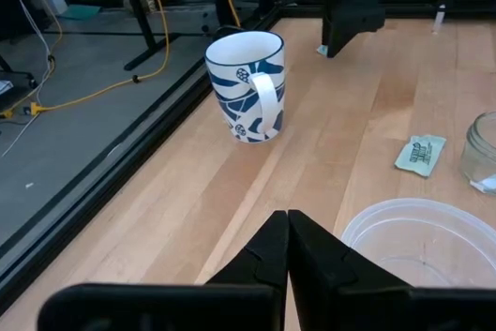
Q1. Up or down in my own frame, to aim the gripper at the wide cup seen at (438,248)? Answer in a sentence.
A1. In the gripper's own frame, pointing straight at the wide cup seen at (438,248) requires the gripper to move down.

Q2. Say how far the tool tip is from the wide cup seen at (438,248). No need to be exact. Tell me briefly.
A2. About 18 centimeters from the wide cup seen at (438,248).

